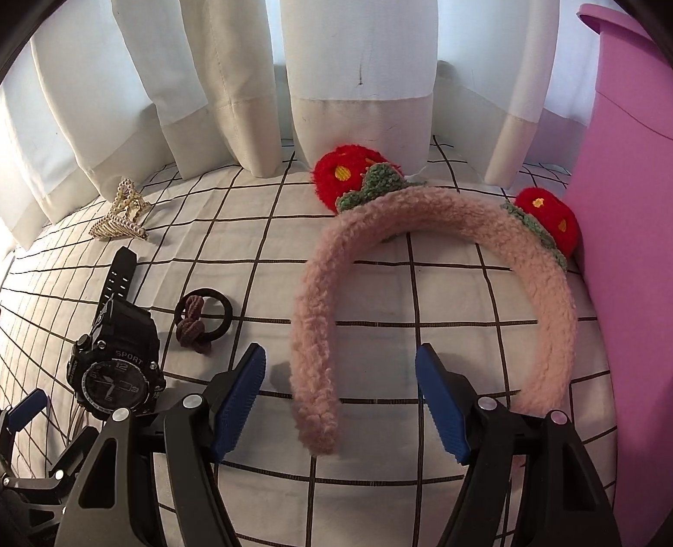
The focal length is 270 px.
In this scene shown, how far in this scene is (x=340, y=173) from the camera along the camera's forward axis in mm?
155

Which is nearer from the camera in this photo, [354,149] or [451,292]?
[451,292]

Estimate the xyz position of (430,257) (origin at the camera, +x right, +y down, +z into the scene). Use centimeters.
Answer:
(5.6, -1.0, 15.2)

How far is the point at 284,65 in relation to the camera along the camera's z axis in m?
0.156

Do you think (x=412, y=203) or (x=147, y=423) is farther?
(x=412, y=203)

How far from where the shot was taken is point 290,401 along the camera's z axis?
111 mm

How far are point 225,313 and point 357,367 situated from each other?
7.5 centimetres

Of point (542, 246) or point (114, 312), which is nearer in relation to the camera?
point (114, 312)

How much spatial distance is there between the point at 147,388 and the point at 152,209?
186 mm

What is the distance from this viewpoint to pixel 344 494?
0.277 ft

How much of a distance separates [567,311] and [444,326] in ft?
0.227

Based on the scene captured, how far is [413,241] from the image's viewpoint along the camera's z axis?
0.526ft

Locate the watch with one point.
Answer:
(115, 364)

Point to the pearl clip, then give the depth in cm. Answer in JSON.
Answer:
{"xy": [121, 217], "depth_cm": 18.0}

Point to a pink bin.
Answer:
(642, 251)

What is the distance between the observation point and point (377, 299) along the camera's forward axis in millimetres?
139

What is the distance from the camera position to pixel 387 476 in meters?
0.088

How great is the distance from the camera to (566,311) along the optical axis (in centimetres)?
9.5

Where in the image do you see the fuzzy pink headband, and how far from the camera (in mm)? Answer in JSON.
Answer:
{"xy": [322, 295], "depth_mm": 115}

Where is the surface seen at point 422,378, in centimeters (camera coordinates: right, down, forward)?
(3.6, 4.4, 10.1)

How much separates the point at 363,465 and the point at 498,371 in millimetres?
80

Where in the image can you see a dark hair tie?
(205, 316)
